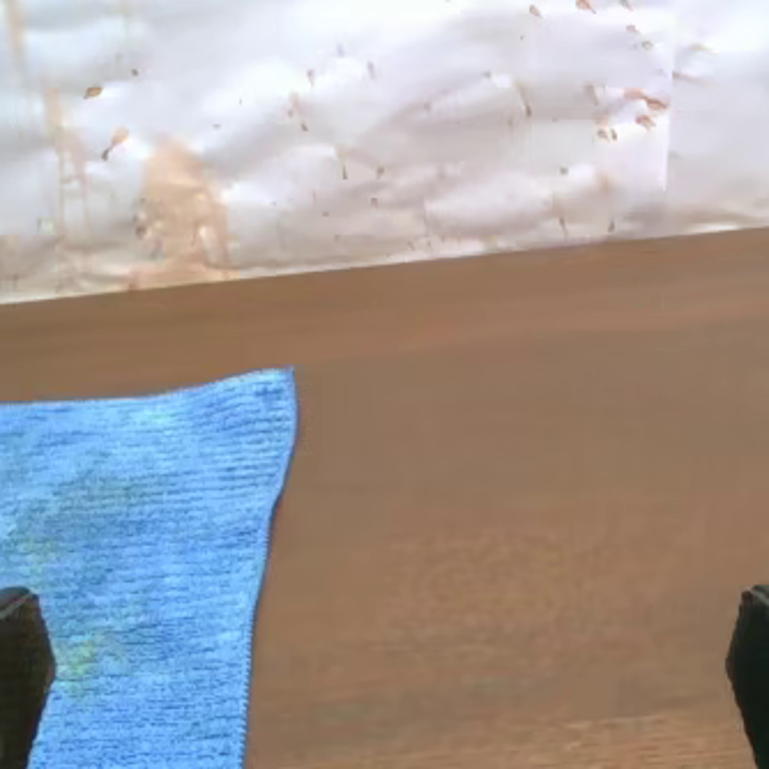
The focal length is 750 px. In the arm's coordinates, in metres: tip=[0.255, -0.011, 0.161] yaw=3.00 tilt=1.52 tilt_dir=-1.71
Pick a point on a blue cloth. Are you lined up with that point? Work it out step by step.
Blue cloth: at (93, 503)
Spot straight below the gripper: below the picture
Error right in the picture ≈ -0.168 m
Error up in the picture ≈ 0.217 m
Picture right, in the arm's axes = (cos(yaw), sin(yaw)) = (cos(3.00), sin(3.00)) = (-0.990, 0.141)
Picture up, in the arm's axes = (-sin(yaw), cos(yaw)) = (-0.141, -0.990)
Move = error right × picture right + error up × picture up = -0.168 × (-0.990, 0.141) + 0.217 × (-0.141, -0.990) = (0.136, -0.239) m
New position = tip + move = (0.255, -0.011) + (0.136, -0.239) = (0.391, -0.250) m
Length of the move = √(0.136² + (-0.239)²) = 0.275 m
Lined up (within 0.02 m)? 0.275 ≥ 0.02, so no
